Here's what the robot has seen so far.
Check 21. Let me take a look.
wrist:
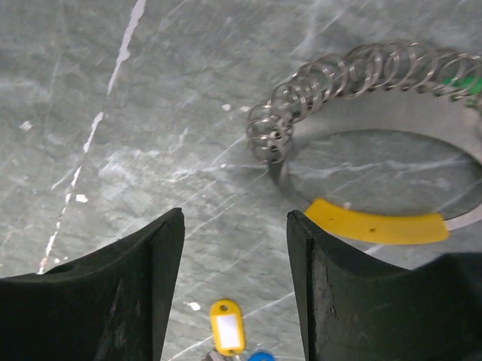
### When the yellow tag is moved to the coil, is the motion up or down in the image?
up

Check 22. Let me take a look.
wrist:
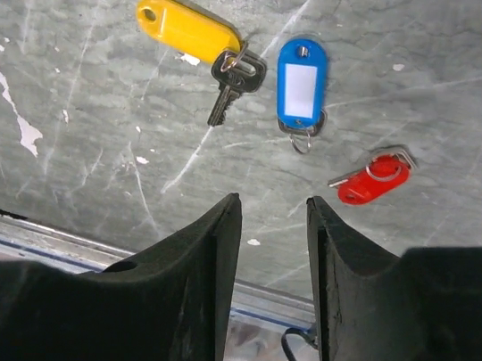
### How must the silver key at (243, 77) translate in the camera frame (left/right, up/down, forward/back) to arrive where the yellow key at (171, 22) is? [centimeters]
left: 3.1, then up: 2.1, then back: 1.5

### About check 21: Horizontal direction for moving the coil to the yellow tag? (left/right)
left

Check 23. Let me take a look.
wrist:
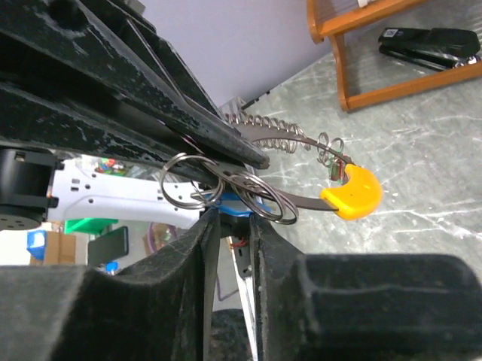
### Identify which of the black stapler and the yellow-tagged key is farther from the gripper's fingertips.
black stapler

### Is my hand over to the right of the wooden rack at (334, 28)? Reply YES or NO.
NO

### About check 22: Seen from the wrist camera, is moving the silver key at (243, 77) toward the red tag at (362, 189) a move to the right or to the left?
right

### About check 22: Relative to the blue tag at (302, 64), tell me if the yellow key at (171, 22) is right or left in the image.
left

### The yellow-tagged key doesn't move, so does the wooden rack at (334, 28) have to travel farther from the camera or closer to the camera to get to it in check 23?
closer

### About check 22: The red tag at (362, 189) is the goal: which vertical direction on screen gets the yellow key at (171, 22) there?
down

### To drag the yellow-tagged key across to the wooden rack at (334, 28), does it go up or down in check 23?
up

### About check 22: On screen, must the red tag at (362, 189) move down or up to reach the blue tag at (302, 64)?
up

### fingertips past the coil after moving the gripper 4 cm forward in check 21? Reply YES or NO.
NO

